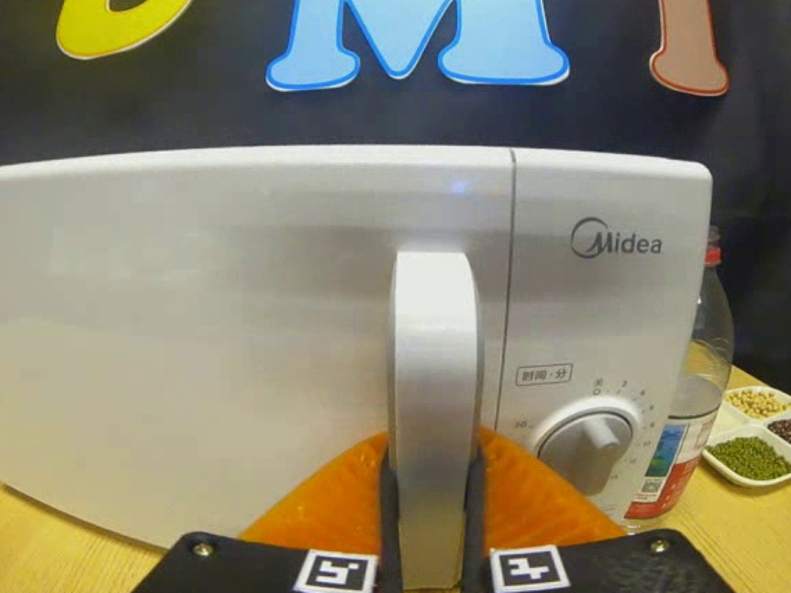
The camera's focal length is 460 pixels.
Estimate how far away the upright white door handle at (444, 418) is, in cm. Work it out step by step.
True span ≈ 2.2 cm
Edges: (388, 418), (476, 418)
Span in the image = 476 − 388 = 88 px
Distance from the camera = focal length × true span ÷ span in the image = 460 × 2.2 ÷ 88 = 11.5 cm
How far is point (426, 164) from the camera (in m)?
0.128
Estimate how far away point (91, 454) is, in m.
0.142
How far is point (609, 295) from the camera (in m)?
0.140
